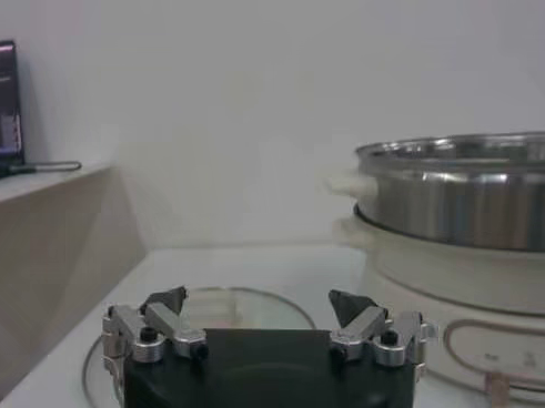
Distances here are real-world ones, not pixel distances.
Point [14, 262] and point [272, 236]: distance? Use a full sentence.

A string stretched from point [14, 262] to point [272, 236] would measure 61.7 cm.

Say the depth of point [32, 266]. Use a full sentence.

From the viewpoint of this photo, point [32, 266] is 81.8 cm away.

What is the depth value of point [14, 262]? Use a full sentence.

In camera coordinates, point [14, 262] has a depth of 81.7 cm.

